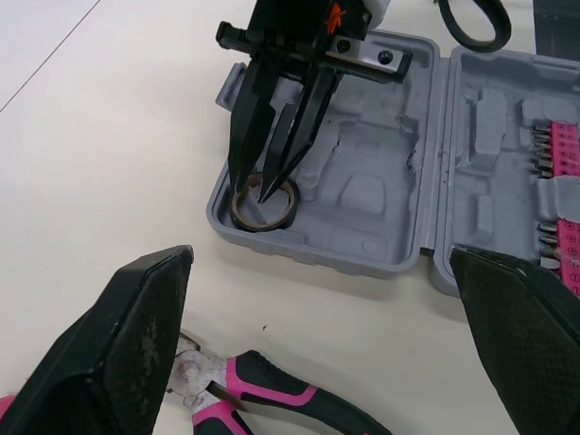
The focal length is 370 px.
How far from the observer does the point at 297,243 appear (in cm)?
20.1

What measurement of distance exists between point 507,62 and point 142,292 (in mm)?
301

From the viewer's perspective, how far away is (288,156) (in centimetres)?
18.7

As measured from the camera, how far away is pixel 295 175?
0.225m

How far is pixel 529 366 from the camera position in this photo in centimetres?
6.9

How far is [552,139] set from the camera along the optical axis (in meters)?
0.235

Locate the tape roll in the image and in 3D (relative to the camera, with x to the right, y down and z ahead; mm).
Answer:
(270, 224), at (-10, 4, 206)

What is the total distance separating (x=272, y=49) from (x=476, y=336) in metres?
0.144

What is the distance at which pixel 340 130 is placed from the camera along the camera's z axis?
0.246m

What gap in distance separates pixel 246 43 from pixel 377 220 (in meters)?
0.119

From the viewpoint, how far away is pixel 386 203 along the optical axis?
220 mm

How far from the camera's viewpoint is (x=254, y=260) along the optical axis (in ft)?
0.684

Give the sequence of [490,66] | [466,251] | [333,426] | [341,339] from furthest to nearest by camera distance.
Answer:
1. [490,66]
2. [341,339]
3. [333,426]
4. [466,251]

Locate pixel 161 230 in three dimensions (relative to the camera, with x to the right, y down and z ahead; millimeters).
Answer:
(-74, 8, 216)

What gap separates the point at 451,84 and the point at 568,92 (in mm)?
89

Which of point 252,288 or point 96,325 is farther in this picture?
point 252,288

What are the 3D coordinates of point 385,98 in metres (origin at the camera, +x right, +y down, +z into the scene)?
(0.068, -0.083, 0.262)

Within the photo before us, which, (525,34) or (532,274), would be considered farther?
(525,34)
